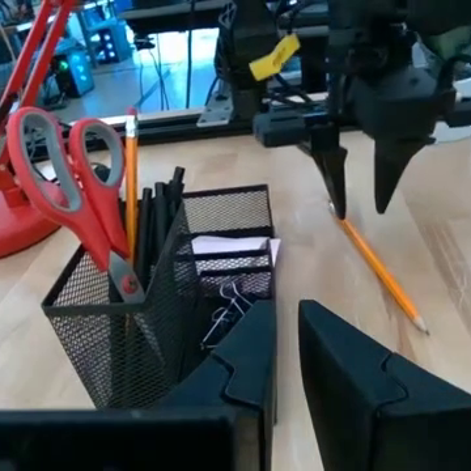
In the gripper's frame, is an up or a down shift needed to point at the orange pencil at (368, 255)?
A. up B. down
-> B. down
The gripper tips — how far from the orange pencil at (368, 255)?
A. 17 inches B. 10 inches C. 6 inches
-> B. 10 inches
